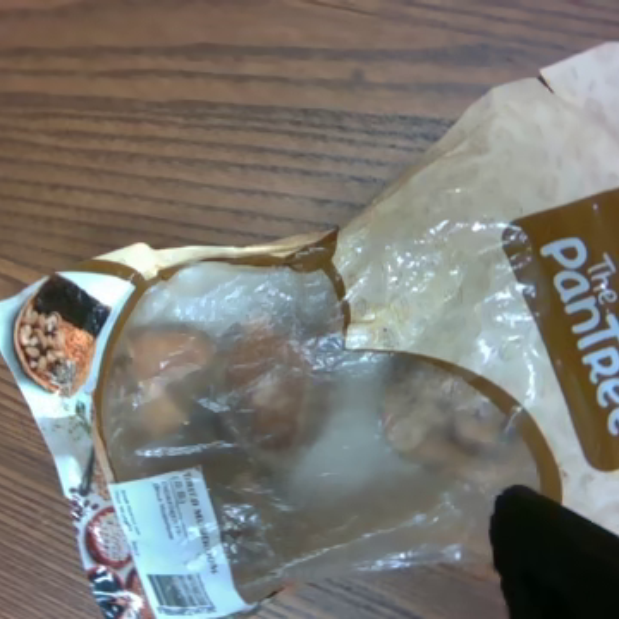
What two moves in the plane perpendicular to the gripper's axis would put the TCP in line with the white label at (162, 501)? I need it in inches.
The gripper should go 0.8 in left and 2.3 in down.
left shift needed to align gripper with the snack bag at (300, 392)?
No.
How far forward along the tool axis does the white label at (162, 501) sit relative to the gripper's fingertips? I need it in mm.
Roughly 62 mm.
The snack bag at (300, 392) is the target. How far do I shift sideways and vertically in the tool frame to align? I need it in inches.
To line the gripper up with the snack bag at (300, 392) in its own frame, it should move 0.8 in right and 1.0 in down.
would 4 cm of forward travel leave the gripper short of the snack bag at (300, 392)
Yes.
